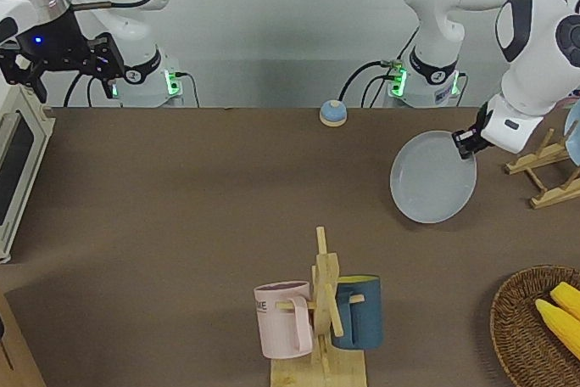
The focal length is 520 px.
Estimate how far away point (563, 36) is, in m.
0.676
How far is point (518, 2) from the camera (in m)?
0.746
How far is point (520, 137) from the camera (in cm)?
79.4
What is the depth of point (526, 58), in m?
0.732
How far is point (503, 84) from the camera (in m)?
0.792
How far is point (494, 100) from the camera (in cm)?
80.5
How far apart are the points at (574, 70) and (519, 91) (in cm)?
8.8
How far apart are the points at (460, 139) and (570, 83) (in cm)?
23.0
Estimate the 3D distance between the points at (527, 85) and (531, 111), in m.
0.054
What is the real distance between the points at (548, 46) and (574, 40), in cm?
3.1
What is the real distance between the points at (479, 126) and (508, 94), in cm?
10.4
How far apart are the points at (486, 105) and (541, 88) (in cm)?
13.3
